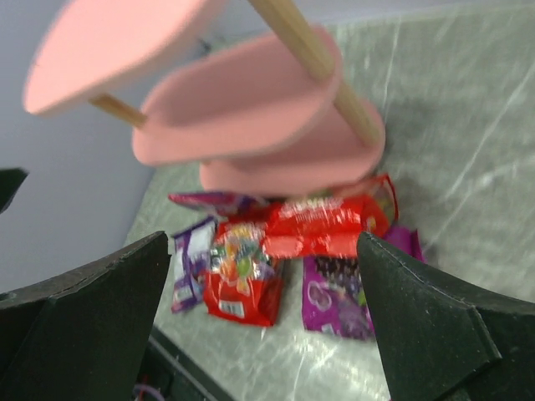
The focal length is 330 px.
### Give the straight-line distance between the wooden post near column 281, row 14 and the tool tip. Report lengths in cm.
The wooden post near column 281, row 14 is 23.4 centimeters away.

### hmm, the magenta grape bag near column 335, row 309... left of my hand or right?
Should be right.

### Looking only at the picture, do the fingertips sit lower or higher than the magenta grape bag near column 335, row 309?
In the picture, the fingertips appear higher than the magenta grape bag near column 335, row 309.

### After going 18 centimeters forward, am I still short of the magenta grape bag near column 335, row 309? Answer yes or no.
no

